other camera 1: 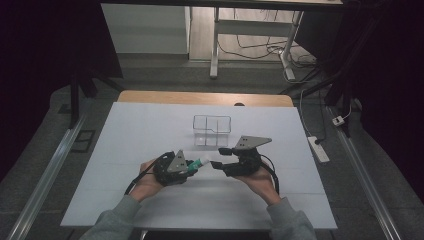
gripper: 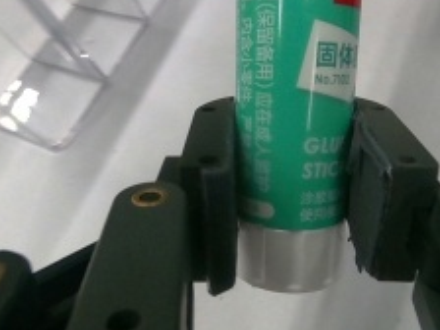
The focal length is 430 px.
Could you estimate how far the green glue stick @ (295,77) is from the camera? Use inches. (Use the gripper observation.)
3.5

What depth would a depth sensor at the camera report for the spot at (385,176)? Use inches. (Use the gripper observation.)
3.1

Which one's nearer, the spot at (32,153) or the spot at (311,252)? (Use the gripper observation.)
spot at (311,252)

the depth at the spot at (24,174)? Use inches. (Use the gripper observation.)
8.3

